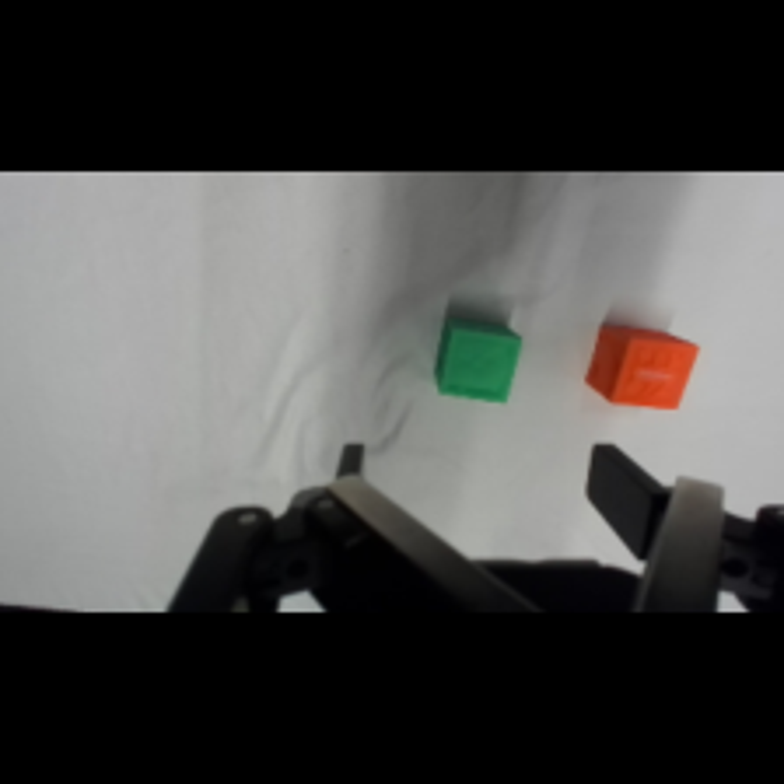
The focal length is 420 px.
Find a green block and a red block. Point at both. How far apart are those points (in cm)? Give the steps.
Green block: pixel (477, 362), depth: about 33.9 cm
Red block: pixel (631, 365), depth: about 34.3 cm
Offset in the image plane: about 12.6 cm
Depth offset = 34.3 - 33.9 = 0.4 cm
Straight-line distance = sqrt(offset in the image plane^2 + depth offset^2) = sqrt(12.6^2 + 0.4^2) = 12.6 cm
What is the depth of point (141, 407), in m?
0.411
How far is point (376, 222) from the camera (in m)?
0.353
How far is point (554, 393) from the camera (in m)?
0.401
